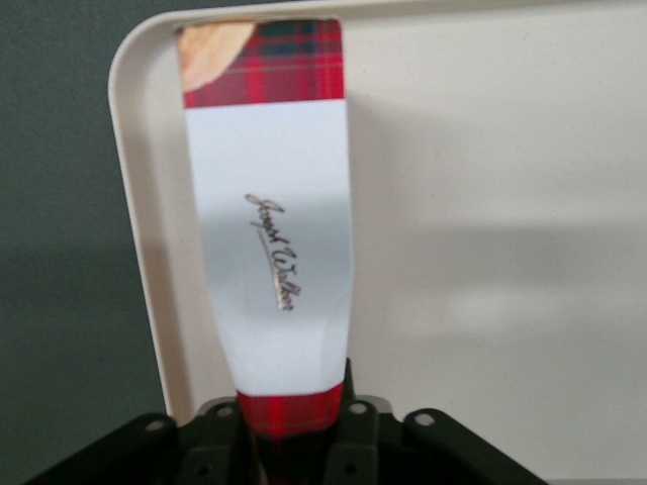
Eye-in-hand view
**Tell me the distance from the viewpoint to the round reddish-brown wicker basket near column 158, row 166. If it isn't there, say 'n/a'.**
n/a

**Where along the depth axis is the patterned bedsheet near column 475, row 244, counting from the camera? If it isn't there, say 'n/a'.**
n/a

